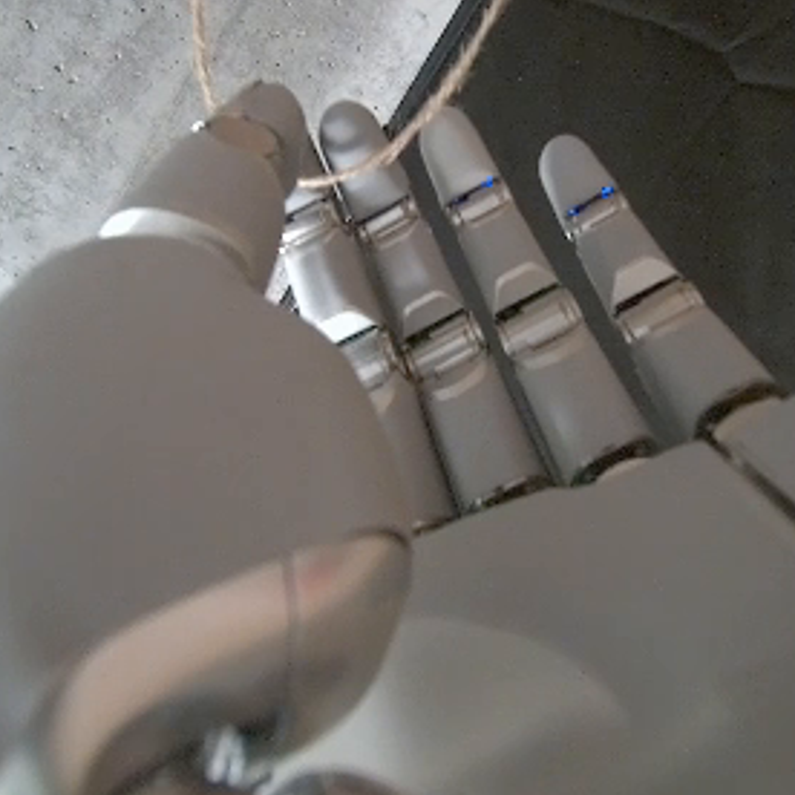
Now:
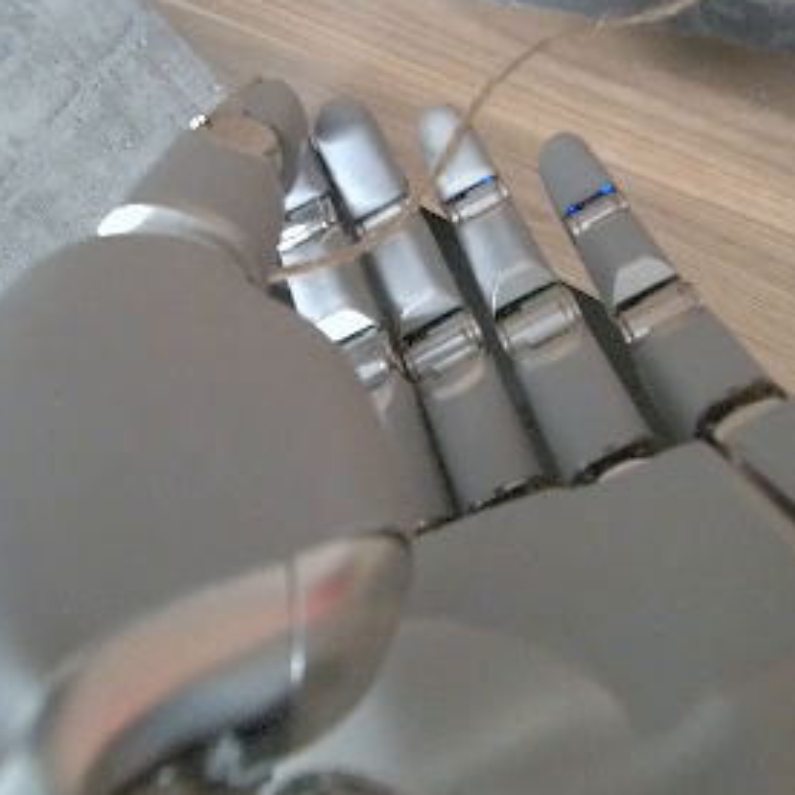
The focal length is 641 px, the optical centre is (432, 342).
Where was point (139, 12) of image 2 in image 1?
out of view
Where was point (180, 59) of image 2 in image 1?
out of view
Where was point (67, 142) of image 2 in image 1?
out of view
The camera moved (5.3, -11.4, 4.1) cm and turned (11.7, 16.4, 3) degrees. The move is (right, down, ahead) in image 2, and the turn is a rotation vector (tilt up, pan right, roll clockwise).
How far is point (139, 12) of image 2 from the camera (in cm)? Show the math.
In image 1: out of view, so can't triangulate
Depth ≈ 67.7 cm
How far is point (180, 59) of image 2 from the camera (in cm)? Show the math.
In image 1: out of view, so can't triangulate
Depth ≈ 72.3 cm
